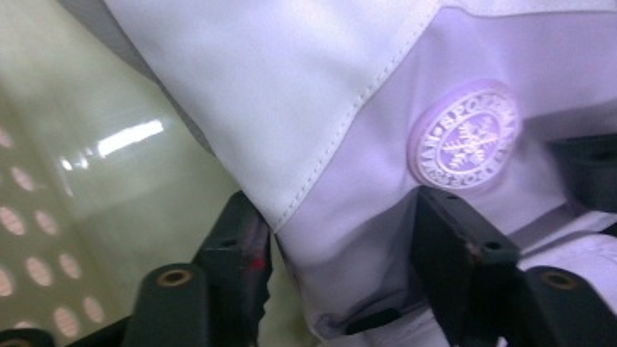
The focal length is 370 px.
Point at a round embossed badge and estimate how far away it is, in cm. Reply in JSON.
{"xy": [466, 131], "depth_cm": 8.1}
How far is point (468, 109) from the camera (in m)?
0.08
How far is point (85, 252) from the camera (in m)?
0.12
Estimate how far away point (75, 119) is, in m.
0.13
